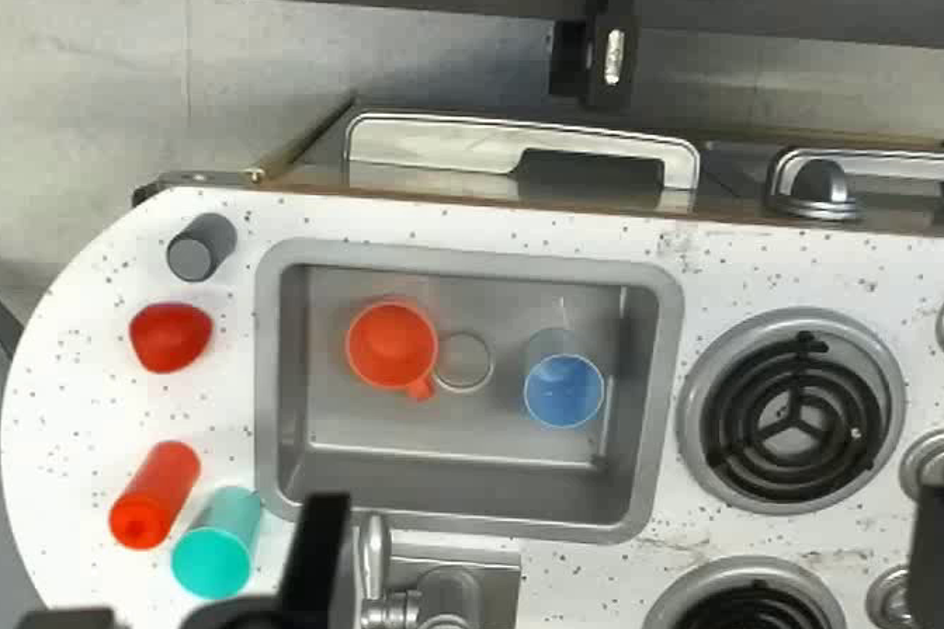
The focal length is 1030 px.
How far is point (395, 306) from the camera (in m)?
0.636
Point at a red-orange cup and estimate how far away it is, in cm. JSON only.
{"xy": [392, 346], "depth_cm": 66.1}
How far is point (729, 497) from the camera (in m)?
0.647
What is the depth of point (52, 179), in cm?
115.0
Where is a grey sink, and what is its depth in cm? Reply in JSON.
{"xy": [471, 480], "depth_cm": 70.0}
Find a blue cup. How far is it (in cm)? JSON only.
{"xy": [565, 389], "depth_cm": 63.5}
